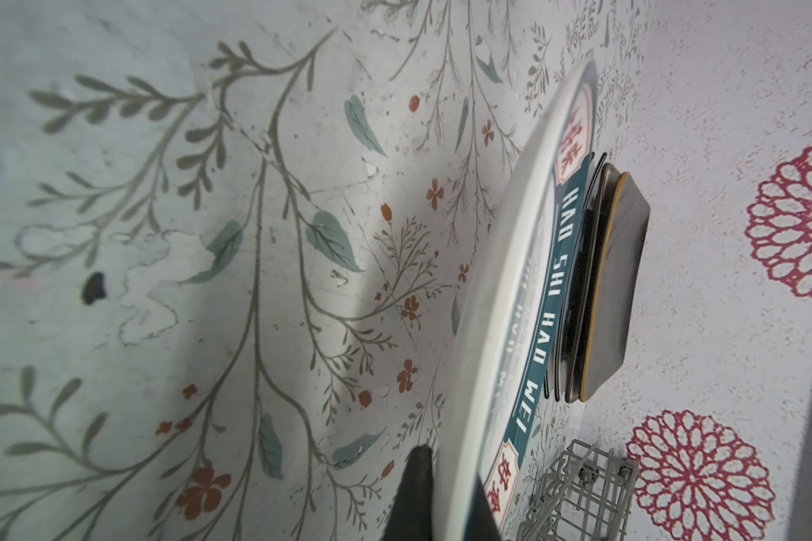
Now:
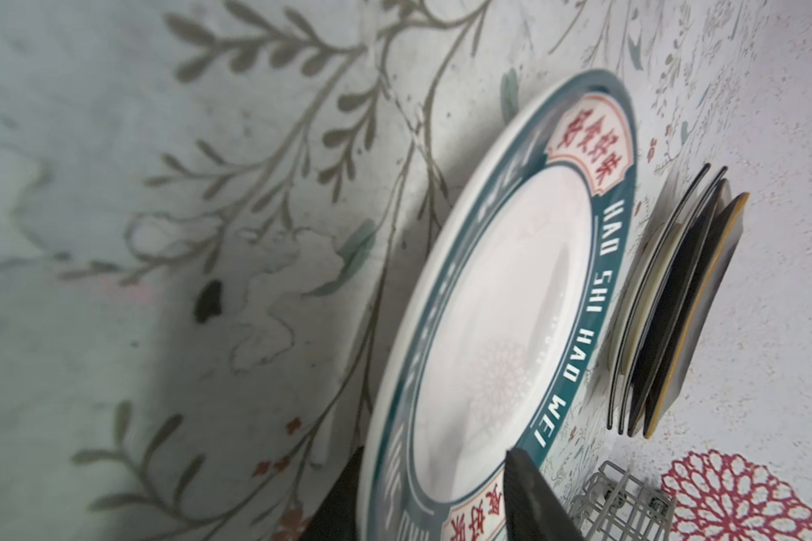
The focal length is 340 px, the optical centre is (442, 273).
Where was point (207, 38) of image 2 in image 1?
[65, 103]
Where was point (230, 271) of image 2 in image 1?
[109, 265]
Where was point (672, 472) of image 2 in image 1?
[634, 439]
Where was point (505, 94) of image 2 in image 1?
[352, 115]
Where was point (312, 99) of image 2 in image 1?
[162, 135]
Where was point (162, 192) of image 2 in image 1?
[42, 210]
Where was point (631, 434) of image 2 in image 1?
[567, 398]
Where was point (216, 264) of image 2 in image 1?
[96, 260]
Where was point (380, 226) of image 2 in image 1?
[246, 226]
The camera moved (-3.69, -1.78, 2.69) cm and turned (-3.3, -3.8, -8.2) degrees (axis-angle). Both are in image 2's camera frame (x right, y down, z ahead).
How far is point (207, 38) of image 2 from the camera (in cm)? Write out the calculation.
Match in image 1: (65, 103)
Lens distortion: small, but non-square pixels can throw off triangulation
Depth ~ 5.0 cm
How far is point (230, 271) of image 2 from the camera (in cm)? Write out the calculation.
Match in image 1: (109, 265)
Lens distortion: small
With the camera's turn undone = (109, 265) rotated by (3.3, 3.8, 8.2) degrees = (154, 203)
Disparity in x = 154 - 230 = -76 px
Pixels from centre = 154 - 442 = -288 px
Depth = (focal length * move right - pixels from centre * move ahead) / disparity = (340 * (-3.69) - (-288) * 2.69) / (-76) = (-1254.6 - (-774.72)) / (-76) = -479.88 / (-76) = 6.3 cm
